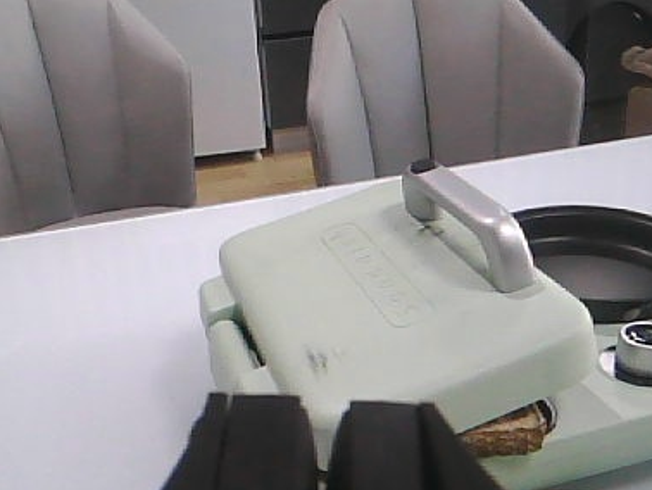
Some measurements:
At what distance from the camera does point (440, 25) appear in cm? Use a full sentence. From the viewpoint of this photo, point (440, 25) is 149.1 cm away.
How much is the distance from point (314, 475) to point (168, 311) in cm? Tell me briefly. The straight-line distance between point (314, 475) and point (168, 311) is 64.4 cm.
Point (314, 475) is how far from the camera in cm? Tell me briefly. The photo places point (314, 475) at a depth of 10.0 cm.
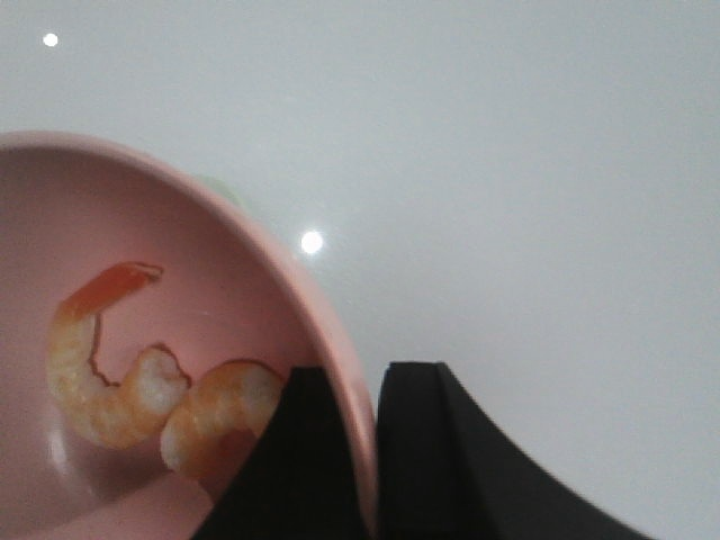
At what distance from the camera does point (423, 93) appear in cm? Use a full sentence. From the viewpoint of this photo, point (423, 93) is 38.2 cm away.
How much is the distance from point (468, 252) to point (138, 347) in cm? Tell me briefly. The straight-line distance between point (468, 252) and point (138, 347) is 22.3 cm.
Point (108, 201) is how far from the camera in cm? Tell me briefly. The photo places point (108, 201) at a depth of 12.9 cm.
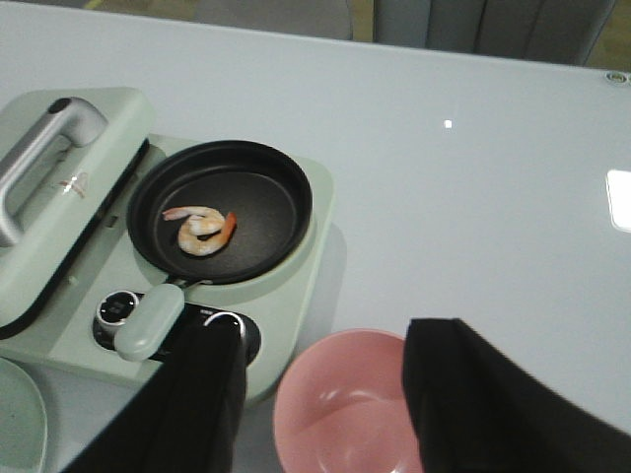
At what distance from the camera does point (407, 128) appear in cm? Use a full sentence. From the viewpoint of this photo, point (407, 128) is 61.5 cm away.
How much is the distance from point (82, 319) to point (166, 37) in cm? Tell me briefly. The straight-line distance between point (82, 319) and point (166, 37) is 53.4 cm.
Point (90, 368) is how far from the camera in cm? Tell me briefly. The photo places point (90, 368) at a depth of 36.0 cm.
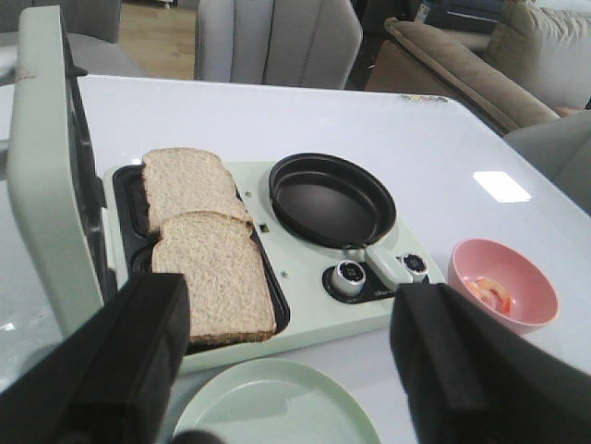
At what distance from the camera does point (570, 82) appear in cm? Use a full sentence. From the viewpoint of this photo, point (570, 82) is 197.0 cm away.
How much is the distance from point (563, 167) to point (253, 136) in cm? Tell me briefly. The straight-line distance between point (563, 167) and point (253, 136) is 69.8 cm.
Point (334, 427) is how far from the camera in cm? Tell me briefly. The photo places point (334, 427) at a depth of 41.3 cm.
